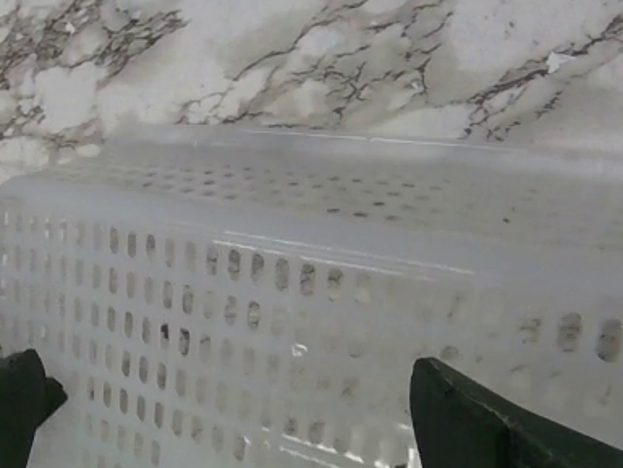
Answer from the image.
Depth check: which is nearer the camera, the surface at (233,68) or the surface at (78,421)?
The surface at (78,421).

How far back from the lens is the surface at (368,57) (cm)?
30.1 cm.

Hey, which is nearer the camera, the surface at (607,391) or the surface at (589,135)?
The surface at (607,391).

